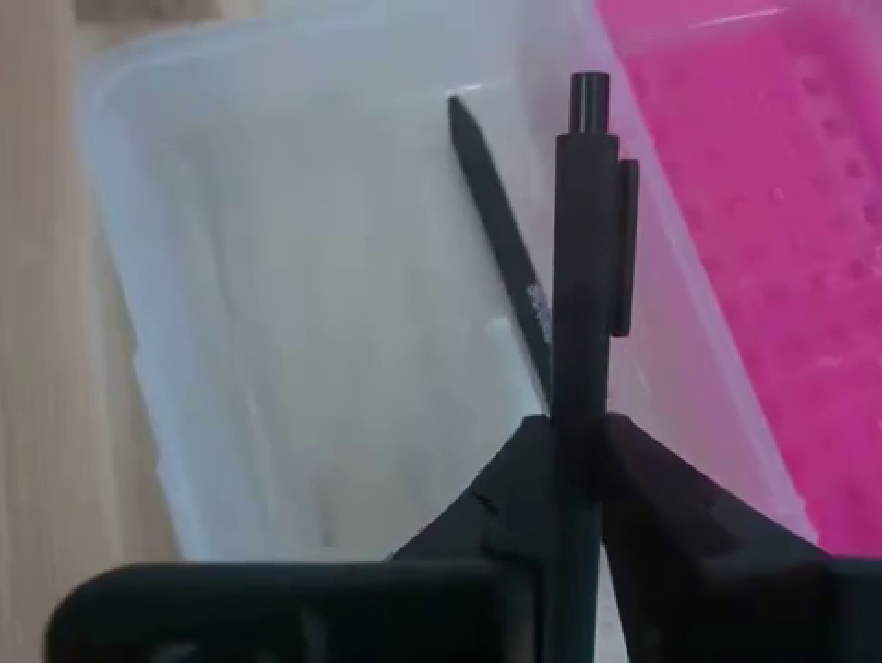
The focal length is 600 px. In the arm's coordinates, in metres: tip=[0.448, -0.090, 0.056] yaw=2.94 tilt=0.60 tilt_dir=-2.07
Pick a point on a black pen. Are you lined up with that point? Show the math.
Black pen: at (587, 277)
Where the gripper would land if lowered straight down: (505, 449)
Offset right in the picture ≈ -0.003 m
Offset up in the picture ≈ 0.024 m
Picture right, in the arm's axes = (cos(yaw), sin(yaw)) = (cos(2.94), sin(2.94)) = (-0.980, 0.200)
Picture up, in the arm's axes = (-sin(yaw), cos(yaw)) = (-0.200, -0.980)
Move = offset right · picture right + offset up · picture up = -0.003 · (-0.980, 0.200) + 0.024 · (-0.200, -0.980) = (-0.002, -0.024) m
Goal = tip + move = (0.448, -0.090) + (-0.002, -0.024) = (0.446, -0.114) m
Length of the move = √((-0.002)² + (-0.024)²) = 0.024 m
Lined up (within 0.02 m)? 0.024 ≥ 0.02, so no
